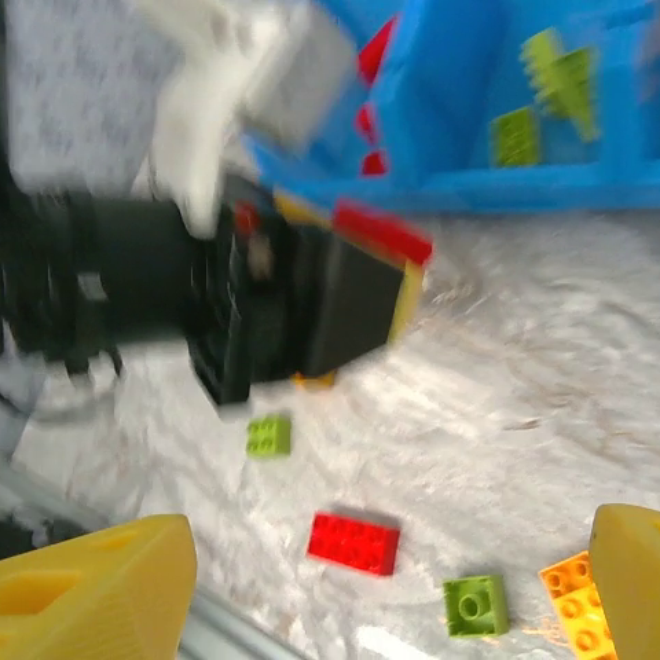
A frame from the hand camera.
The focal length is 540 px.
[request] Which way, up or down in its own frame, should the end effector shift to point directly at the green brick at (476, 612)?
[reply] Down.
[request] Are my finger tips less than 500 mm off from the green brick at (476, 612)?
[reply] Yep.
